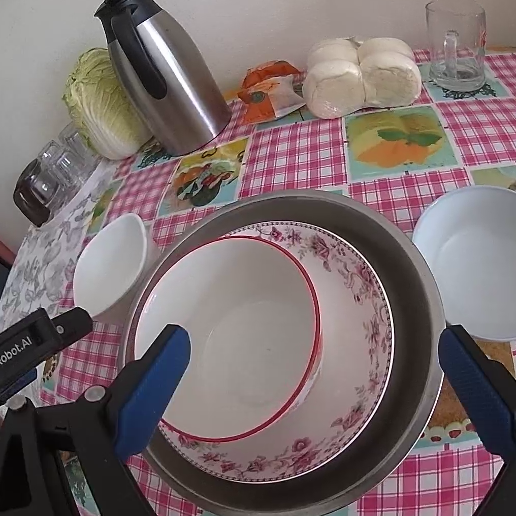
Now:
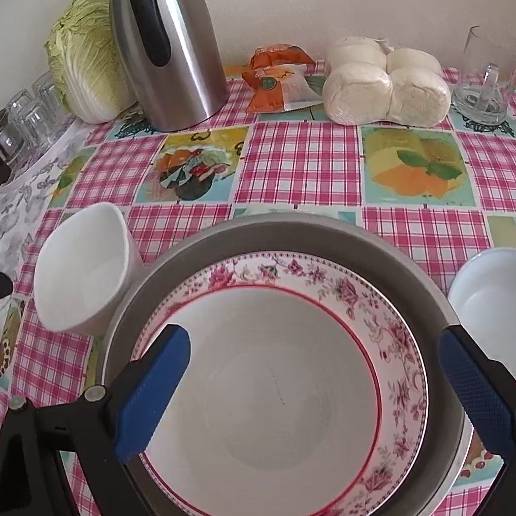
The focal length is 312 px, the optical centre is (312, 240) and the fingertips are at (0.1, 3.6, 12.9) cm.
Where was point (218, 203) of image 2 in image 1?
[225, 204]
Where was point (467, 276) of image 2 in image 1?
[441, 220]
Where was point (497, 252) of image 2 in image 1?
[472, 193]
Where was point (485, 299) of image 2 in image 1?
[464, 242]
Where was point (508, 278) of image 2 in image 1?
[487, 217]
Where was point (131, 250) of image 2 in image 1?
[151, 250]
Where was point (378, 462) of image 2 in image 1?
[355, 402]
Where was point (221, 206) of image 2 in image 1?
[228, 205]
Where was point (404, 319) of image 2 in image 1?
[367, 260]
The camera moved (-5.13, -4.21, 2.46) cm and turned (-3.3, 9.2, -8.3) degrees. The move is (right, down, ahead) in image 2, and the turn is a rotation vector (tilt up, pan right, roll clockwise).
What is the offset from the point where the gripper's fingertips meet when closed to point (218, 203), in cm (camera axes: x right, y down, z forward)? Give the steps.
In image 1: (225, 204)
Lens distortion: small
Corrected for the turn = (225, 204) rotated by (3.3, -9.2, 8.3) degrees = (175, 166)
Parallax in x = 175 - 218 = -43 px
Pixels from centre = 175 - 312 = -137 px
Depth = (focal length * move right - pixels from centre * move ahead) / parallax = (312 * (-5.13) - (-137) * 2.46) / (-43) = (-1600.56 - (-337.02)) / (-43) = -1263.54 / (-43) = 29.4 cm
Right of the camera ≈ -9.2 cm
Down from the camera ≈ -3.6 cm
Offset = (right, down, depth) - fingertips = (-9.2, -3.6, 29.4) - (0.1, 3.6, 12.9) = (-9.3, -7.2, 16.5) cm
Between the fingers? no
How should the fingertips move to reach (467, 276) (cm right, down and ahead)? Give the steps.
In image 1: (441, 220)
Lens distortion: too large to triangulate
Depth by eye ≈ 19.3 cm
Right of the camera ≈ 10.6 cm
Down from the camera ≈ 2.4 cm
Offset = (right, down, depth) - fingertips = (10.6, 2.4, 19.3) - (0.1, 3.6, 12.9) = (10.5, -1.2, 6.4) cm
Between the fingers? no
